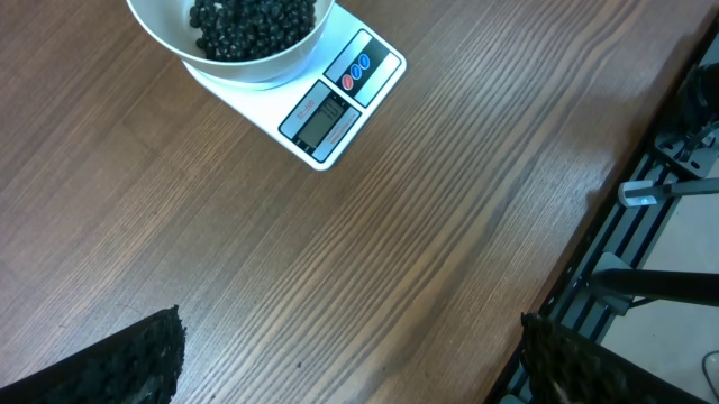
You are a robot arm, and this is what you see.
gripper-frame offset to the scale at (x=312, y=106) (centimetres; use signs: + is right and down and forward): (-4.7, -0.1, +29.1)
the bowl at (x=181, y=33) left-right relation to gripper: left
fingers to the bowl at (x=181, y=33) forward along the tool axis (centimetres): 28.8
